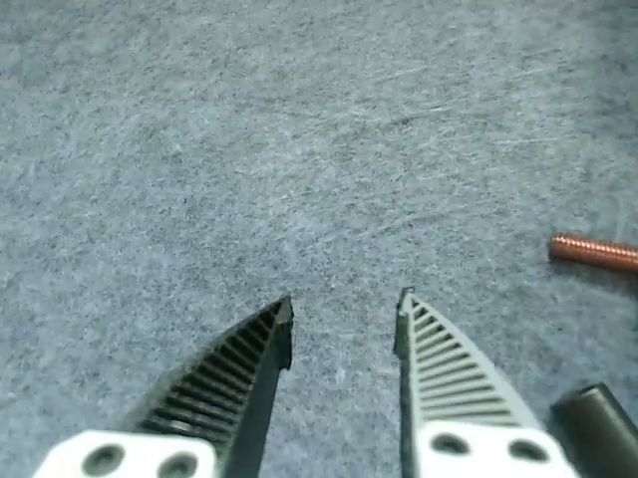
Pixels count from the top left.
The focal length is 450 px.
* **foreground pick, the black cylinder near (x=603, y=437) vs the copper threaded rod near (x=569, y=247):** the black cylinder
